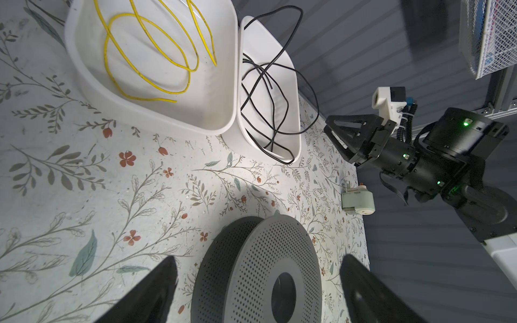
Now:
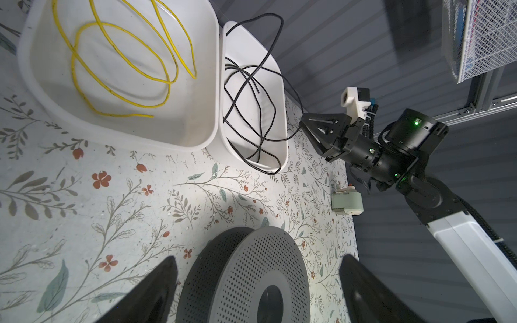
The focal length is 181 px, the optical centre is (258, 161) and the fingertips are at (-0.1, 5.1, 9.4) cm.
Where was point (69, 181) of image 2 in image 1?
[99, 158]
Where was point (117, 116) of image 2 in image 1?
[143, 99]
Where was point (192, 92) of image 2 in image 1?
[210, 83]
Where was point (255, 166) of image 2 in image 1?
[271, 155]
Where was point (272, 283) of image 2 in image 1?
[285, 270]
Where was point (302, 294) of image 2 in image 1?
[314, 285]
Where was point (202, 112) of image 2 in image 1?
[220, 100]
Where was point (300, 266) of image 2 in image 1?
[312, 257]
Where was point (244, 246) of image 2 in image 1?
[260, 231]
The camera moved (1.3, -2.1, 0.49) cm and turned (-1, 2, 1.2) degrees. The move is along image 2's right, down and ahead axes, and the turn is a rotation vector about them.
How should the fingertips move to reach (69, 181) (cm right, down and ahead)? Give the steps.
In image 1: (99, 158)
Lens distortion: small
With the camera's turn undone = (99, 158) rotated by (1, -2, -1.2) degrees = (87, 158)
Disparity in y = 158 − 181 = -23 px
Pixels from centre = 158 − 161 = -3 px
Depth = (focal length × move down − pixels from centre × move ahead) / disparity = (181 × (-2.1) − (-3) × 0.49) / (-23) = (-380.1 − (-1.47)) / (-23) = -378.63 / (-23) = 16.5 cm
Right of the camera = (x − centre x) × depth / focal length = (69 − 258) × 16.5 / 181 = -17.2 cm
Down from the camera = (y − centre y) × depth / focal length = (181 − 161) × 16.5 / 181 = 1.8 cm
Offset = (right, down, depth) − fingertips = (-17.2, 1.8, 16.5) − (-0.1, 5.1, 9.4) = (-17.1, -3.3, 7.1) cm
Would the fingertips close on that exact spot? no
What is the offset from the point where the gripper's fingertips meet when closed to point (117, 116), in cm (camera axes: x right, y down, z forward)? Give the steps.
In image 1: (143, 99)
Lens distortion: small, but non-square pixels can throw off triangulation
Estimated depth ≈ 20.1 cm
Right of the camera ≈ -15.7 cm
Down from the camera ≈ -4.7 cm
Offset = (right, down, depth) − fingertips = (-15.7, -4.7, 20.1) − (-0.1, 5.1, 9.4) = (-15.6, -9.8, 10.7) cm
Would the fingertips close on that exact spot? no
